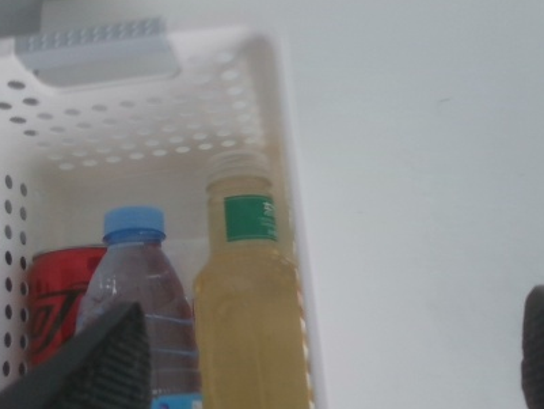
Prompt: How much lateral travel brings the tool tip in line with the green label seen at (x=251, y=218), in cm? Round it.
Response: left: 4 centimeters

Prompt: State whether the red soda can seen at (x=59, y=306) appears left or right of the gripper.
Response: left

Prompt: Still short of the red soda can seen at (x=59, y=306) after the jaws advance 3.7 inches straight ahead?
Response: yes

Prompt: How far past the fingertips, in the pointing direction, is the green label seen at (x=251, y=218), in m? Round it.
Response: about 0.21 meters

